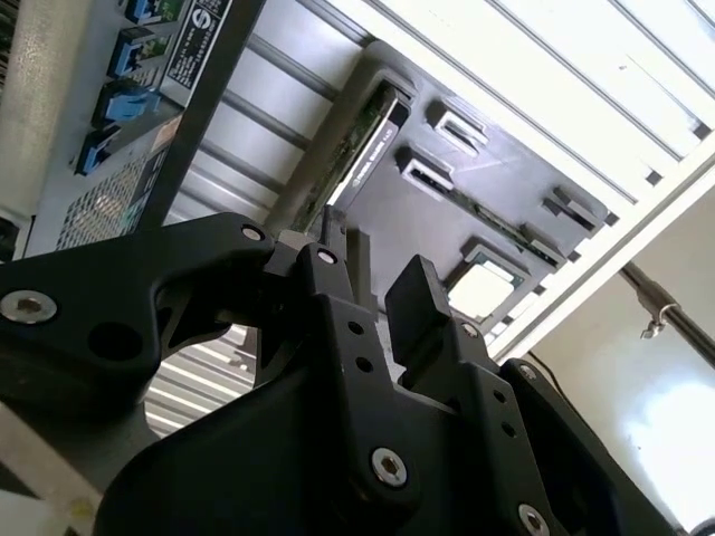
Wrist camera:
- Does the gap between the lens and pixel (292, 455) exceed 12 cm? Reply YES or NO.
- NO
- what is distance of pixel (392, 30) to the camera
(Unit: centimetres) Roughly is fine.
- 27 cm
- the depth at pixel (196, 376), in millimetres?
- 434 mm
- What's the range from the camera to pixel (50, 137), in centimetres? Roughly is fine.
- 14 cm
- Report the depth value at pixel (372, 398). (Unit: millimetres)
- 72 mm
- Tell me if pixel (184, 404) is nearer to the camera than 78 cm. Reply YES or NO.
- YES
